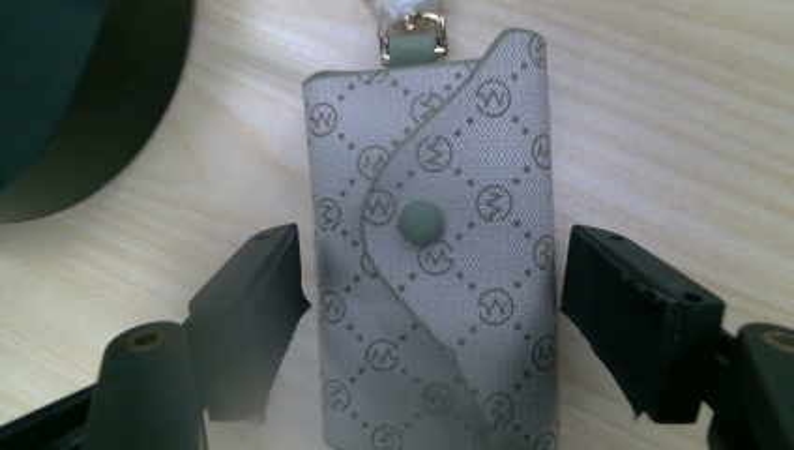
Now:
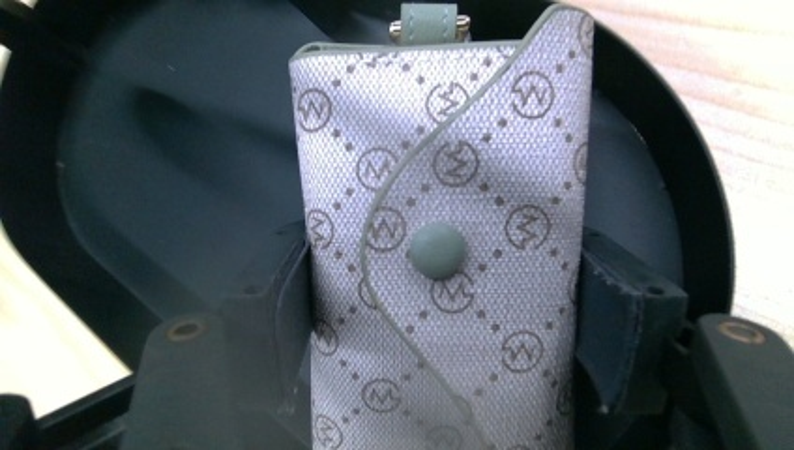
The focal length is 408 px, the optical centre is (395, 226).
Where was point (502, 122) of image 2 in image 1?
moved
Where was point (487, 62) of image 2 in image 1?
moved
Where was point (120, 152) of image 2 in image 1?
out of view
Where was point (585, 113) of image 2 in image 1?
moved
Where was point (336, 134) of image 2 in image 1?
moved
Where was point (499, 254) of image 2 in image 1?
moved
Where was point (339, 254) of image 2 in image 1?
moved
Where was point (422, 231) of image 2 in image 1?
moved
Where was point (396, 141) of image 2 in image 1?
moved
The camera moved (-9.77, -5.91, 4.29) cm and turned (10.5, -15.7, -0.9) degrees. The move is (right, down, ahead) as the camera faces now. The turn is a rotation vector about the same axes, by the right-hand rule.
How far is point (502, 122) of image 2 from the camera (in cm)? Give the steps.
In image 1: it moved, so can't triangulate
Depth ≈ 7.3 cm
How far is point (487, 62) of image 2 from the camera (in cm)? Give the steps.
In image 1: it moved, so can't triangulate
Depth ≈ 7.2 cm
